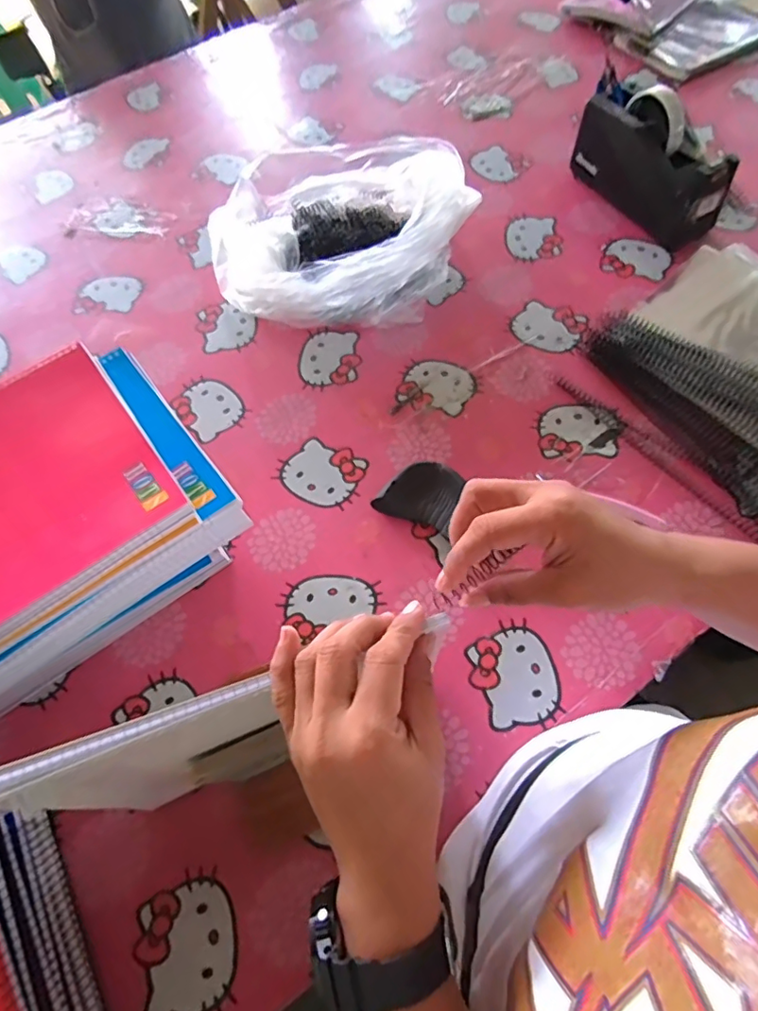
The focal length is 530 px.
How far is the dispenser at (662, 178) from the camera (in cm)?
66.6
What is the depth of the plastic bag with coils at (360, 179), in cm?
65.3
